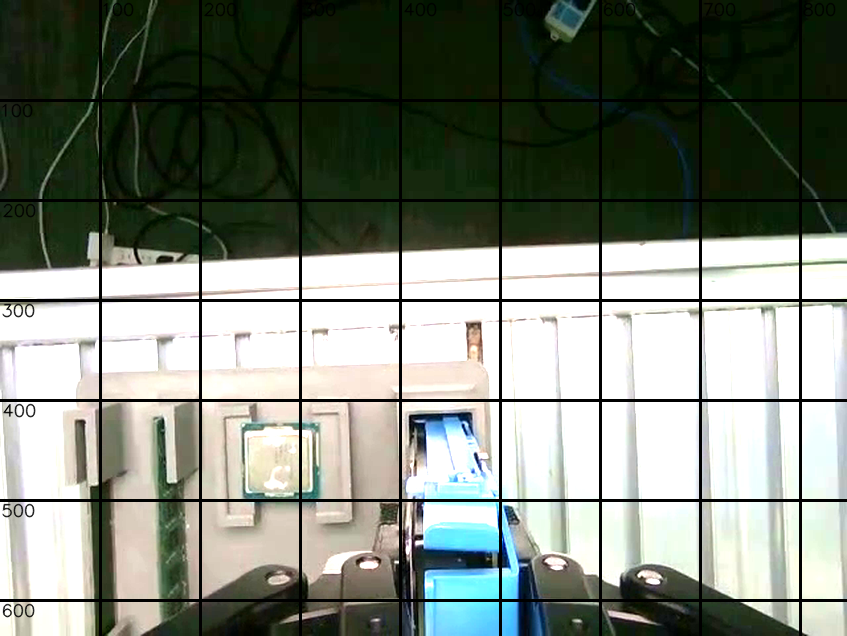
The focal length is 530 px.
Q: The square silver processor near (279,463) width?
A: about 0.037 m
